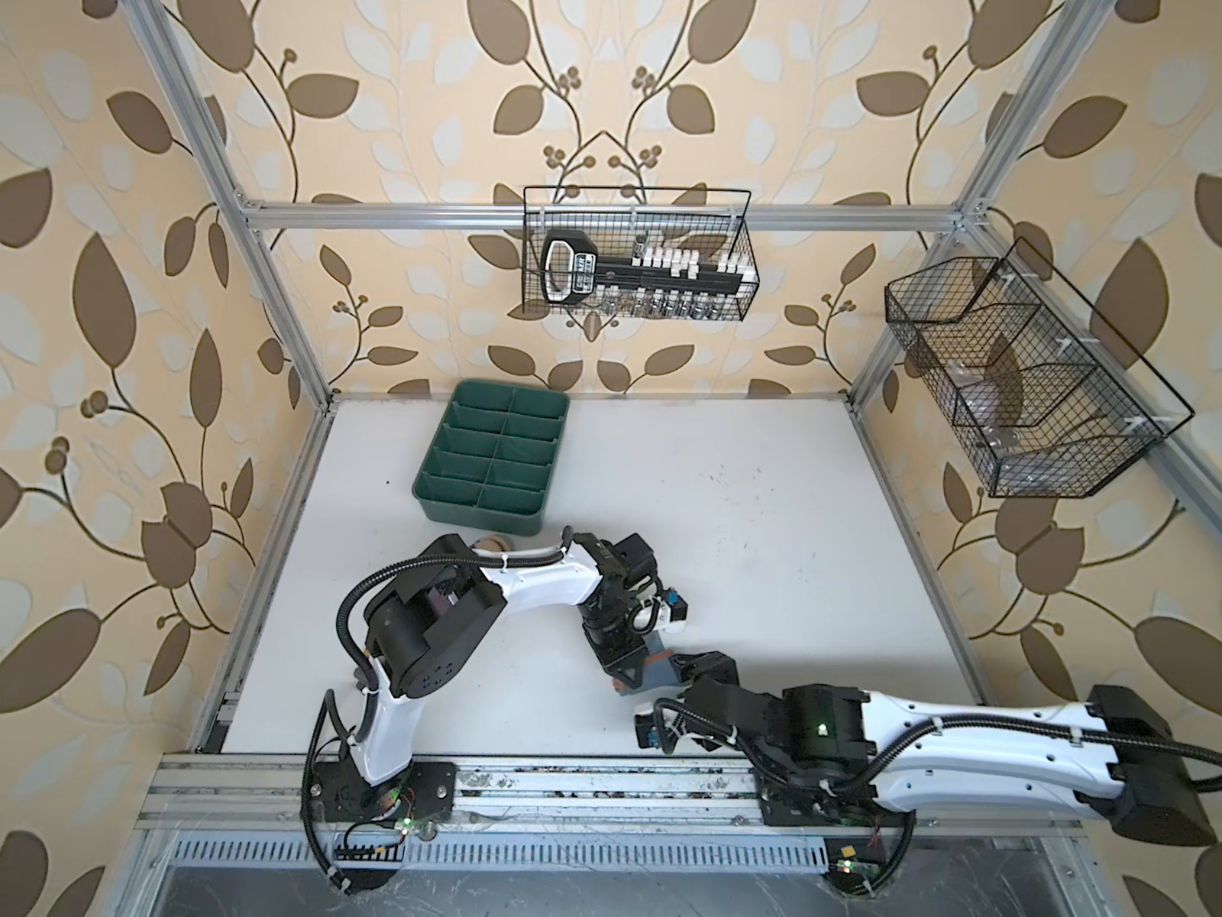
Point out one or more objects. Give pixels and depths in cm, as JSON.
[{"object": "black socket set holder", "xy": [652, 280], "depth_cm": 84.7}]
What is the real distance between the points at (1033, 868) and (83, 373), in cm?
131.0
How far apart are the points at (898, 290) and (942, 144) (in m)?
0.228
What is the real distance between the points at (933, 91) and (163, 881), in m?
1.471
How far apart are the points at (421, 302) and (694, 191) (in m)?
0.530
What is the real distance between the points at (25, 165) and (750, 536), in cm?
110.3
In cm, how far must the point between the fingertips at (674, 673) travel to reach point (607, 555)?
22.4
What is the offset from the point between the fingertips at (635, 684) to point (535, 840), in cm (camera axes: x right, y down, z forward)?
-14.4, 15.4, -11.3
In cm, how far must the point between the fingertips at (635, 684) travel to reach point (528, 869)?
26.7
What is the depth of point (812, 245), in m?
0.986
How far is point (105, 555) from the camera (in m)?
0.683
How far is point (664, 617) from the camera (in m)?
0.793
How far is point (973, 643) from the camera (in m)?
0.927
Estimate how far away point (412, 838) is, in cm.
71.9
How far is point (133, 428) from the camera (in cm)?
73.0
